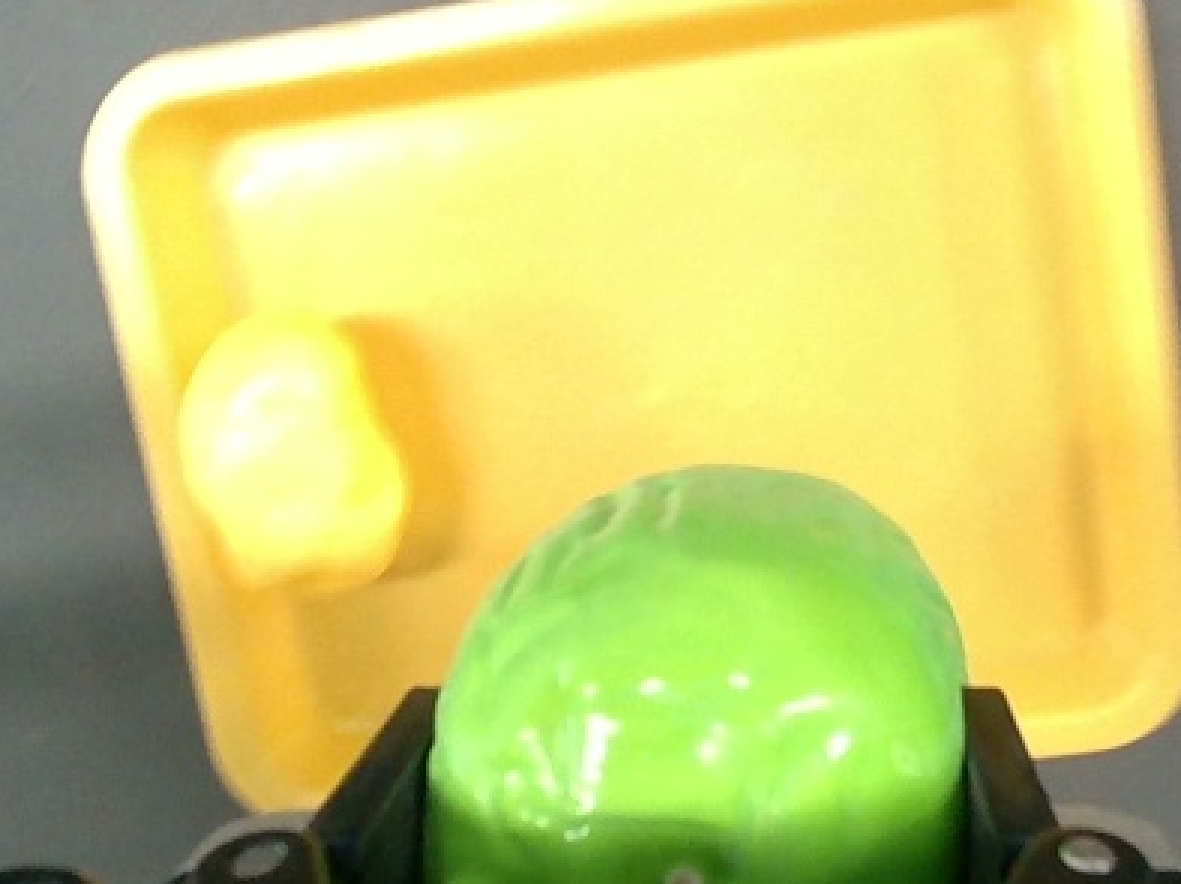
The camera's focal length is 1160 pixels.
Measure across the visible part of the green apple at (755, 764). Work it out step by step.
Actual span ≈ 5.8 cm
Edges: (430, 764), (963, 764)
Span in pixels = 963 − 430 = 533 px
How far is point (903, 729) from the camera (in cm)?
12.1
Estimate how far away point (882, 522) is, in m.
0.150
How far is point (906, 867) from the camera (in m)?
0.119
